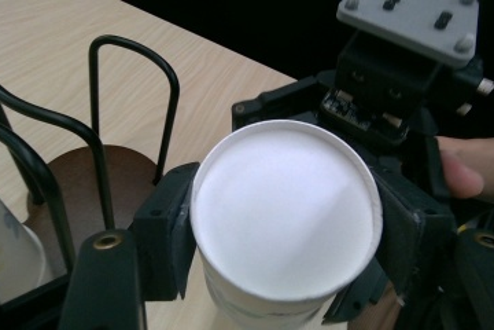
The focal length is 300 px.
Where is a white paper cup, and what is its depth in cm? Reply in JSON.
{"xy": [286, 211], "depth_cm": 7.4}
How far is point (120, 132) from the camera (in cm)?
31.5
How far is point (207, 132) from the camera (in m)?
0.356
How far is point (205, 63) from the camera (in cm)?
45.3
